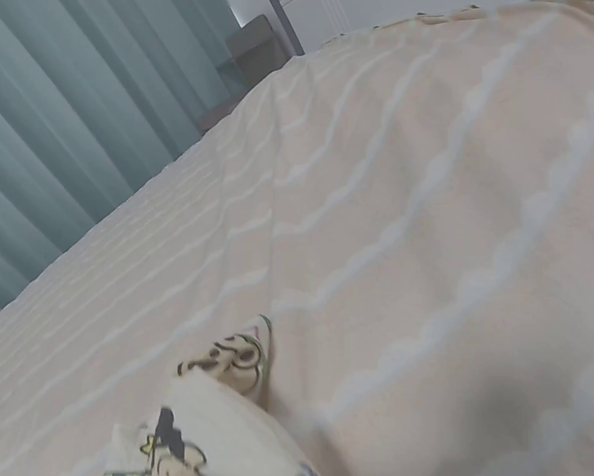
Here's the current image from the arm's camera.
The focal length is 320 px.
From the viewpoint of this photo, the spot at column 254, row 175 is 419mm away.
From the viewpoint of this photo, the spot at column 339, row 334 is 183mm away.
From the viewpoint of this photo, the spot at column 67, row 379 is 281mm away.
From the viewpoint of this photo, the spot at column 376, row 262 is 215mm away.
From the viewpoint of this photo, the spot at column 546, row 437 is 99mm away.
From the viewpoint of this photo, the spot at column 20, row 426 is 250mm away.
